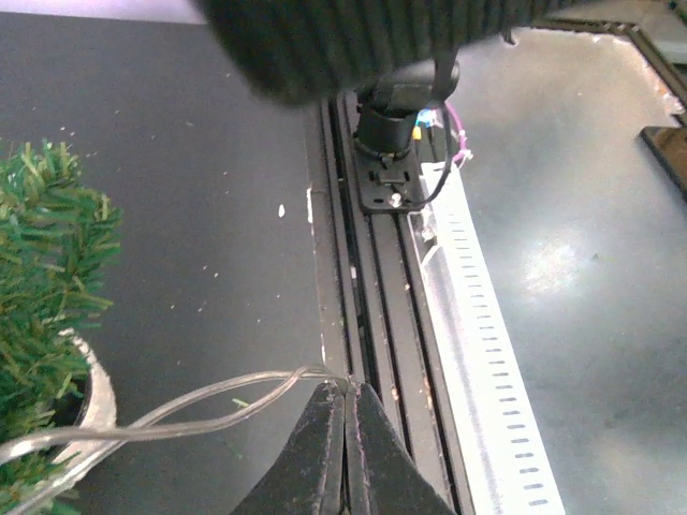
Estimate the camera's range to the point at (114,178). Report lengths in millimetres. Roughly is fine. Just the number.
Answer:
430
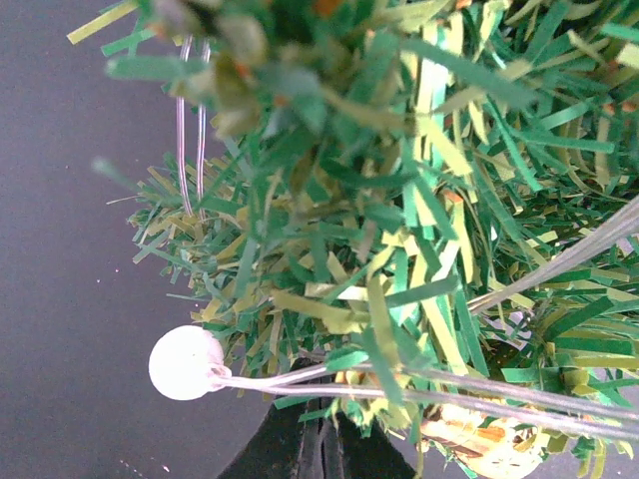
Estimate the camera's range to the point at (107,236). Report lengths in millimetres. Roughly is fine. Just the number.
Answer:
343
